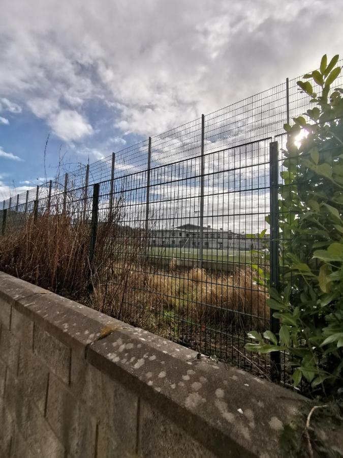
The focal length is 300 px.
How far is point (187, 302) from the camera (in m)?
3.43
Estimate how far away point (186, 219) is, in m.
3.33
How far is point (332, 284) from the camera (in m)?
1.57
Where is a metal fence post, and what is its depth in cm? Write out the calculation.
Location: (275, 249)
Edge pixels: (273, 141), (275, 379)
Size in pixels = sqrt((275 - 273)**2 + (379 - 141)**2) = 238 px
Real size ~ 190.0 cm
Distance = focal length * real size / size in pixels = 300 * 190.0 / 238 = 239.5 cm
